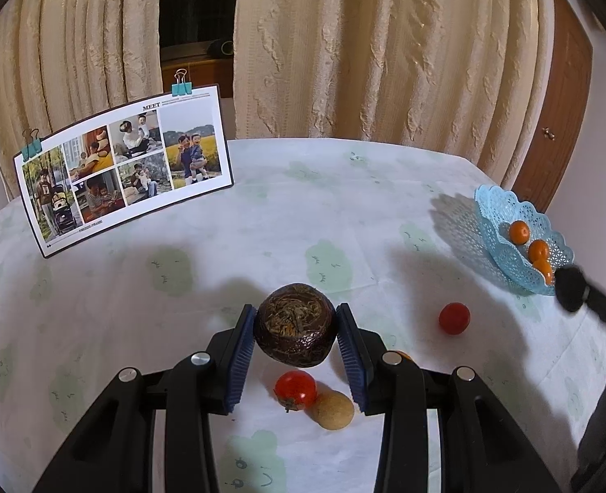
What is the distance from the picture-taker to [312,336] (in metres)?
0.100

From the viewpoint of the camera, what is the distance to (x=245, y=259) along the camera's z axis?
0.780ft

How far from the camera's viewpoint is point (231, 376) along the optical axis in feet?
0.226

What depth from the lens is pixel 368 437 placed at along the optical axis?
0.130 metres

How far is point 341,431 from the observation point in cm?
13.3

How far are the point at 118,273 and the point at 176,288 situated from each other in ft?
0.245

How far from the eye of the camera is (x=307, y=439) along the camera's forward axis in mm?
128

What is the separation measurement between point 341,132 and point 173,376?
0.726 meters

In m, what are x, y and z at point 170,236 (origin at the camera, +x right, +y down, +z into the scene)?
(-0.146, -0.012, 0.250)

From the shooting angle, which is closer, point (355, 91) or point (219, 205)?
point (219, 205)

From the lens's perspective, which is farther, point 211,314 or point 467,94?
point 467,94

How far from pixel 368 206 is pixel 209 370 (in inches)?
11.47

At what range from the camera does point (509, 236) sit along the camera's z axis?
0.298 meters

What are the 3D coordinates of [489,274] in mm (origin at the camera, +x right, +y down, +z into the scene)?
(232, 34, 249)

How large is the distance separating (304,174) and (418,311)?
250 mm

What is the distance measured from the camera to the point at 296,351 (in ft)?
0.325

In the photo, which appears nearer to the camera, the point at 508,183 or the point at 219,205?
the point at 219,205

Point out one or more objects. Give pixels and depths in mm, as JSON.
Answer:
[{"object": "tan ball", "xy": [334, 409], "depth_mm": 128}, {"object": "tomato", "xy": [295, 390], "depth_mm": 135}, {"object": "photo board", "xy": [122, 164], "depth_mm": 232}, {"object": "table", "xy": [257, 230], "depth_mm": 269}, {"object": "brown husk", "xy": [295, 324], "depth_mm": 103}]
